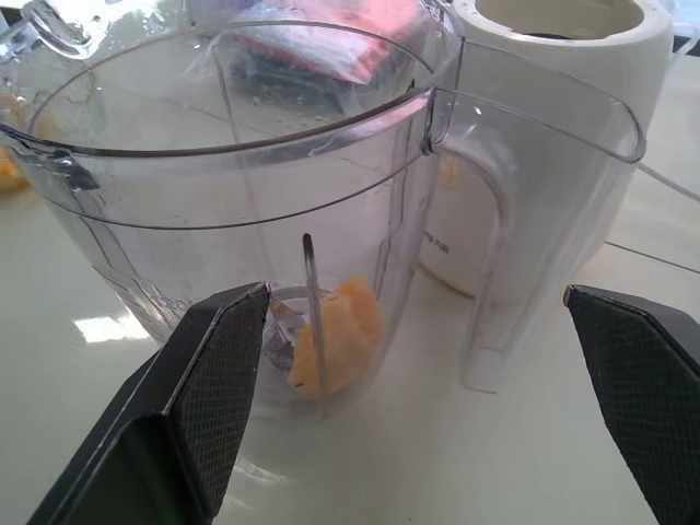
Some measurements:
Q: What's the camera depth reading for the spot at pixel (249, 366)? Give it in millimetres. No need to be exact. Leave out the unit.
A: 85
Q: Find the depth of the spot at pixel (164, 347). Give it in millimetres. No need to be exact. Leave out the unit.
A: 66
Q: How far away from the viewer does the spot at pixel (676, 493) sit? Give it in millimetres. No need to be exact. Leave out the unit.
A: 65
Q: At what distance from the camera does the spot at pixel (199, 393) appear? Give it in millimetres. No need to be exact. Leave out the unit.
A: 63
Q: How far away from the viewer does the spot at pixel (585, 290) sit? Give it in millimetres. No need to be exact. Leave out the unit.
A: 94
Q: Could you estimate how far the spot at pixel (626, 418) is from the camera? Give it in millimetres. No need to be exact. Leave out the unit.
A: 77
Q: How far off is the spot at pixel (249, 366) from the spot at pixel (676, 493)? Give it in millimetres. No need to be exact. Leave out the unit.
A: 73
